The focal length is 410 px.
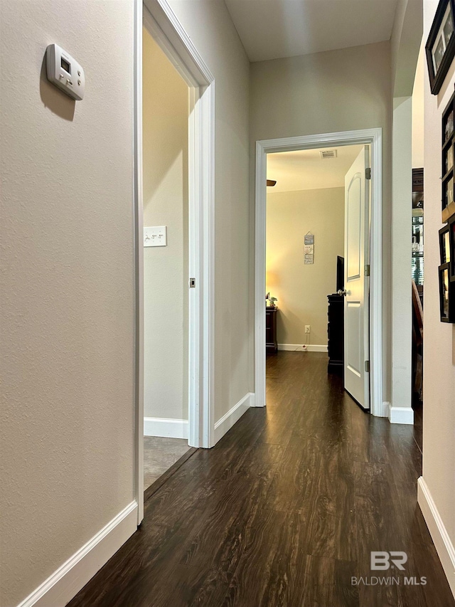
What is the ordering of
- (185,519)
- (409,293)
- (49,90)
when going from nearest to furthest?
1. (49,90)
2. (185,519)
3. (409,293)

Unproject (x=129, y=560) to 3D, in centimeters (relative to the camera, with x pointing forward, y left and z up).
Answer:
(127, 31, -80)

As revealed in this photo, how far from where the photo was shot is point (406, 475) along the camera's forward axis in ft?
6.22

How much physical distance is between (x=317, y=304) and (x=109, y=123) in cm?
563

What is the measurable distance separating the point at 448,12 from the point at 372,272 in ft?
6.23

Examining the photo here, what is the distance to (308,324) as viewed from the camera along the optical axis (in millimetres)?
6641

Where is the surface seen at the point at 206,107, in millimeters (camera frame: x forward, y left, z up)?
(2252, 117, 1091)

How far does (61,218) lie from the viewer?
3.51 ft

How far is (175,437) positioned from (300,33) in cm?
287

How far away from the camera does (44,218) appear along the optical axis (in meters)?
1.01

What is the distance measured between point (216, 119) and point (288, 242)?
4.50 m

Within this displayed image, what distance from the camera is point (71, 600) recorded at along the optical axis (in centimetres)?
108

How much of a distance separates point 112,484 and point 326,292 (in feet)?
18.5

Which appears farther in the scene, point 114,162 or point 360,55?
point 360,55

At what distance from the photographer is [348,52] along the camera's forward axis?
118 inches

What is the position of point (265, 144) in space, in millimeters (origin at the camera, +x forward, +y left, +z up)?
(3148, -296, 1232)

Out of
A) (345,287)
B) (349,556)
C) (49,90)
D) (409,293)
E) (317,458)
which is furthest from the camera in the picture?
(345,287)

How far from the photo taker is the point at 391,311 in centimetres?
282

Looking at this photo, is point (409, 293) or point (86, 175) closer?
point (86, 175)

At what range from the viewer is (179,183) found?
2479 millimetres

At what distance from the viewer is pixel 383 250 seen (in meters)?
2.90

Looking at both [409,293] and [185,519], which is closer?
[185,519]

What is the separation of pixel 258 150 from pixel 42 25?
2.34 m
